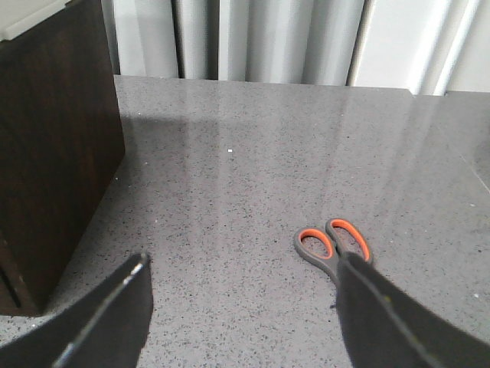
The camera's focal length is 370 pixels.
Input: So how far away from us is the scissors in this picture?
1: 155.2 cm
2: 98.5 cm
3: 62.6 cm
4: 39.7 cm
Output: 4: 39.7 cm
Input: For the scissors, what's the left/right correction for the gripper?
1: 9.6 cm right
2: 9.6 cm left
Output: 1: 9.6 cm right
